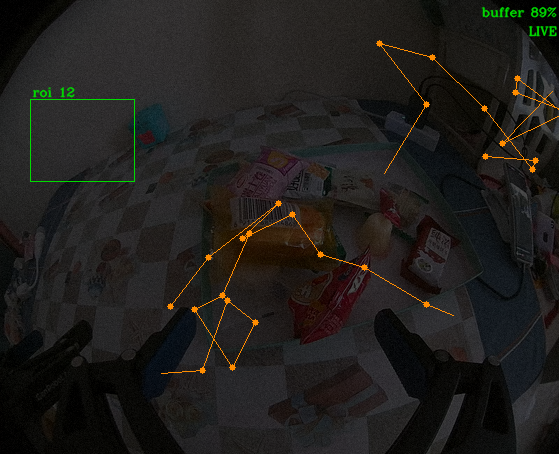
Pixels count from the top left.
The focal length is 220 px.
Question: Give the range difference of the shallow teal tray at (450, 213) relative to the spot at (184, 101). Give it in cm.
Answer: -19.0 centimeters

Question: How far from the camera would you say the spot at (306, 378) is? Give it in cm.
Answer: 16.2 centimeters

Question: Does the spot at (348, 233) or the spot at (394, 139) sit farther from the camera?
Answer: The spot at (394, 139)

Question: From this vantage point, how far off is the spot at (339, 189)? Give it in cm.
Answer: 22.9 centimeters

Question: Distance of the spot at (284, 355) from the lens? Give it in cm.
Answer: 17.6 centimeters

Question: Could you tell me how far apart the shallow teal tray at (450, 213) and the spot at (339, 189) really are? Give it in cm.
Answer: 14.8 centimeters

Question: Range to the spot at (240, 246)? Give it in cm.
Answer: 14.6 centimeters

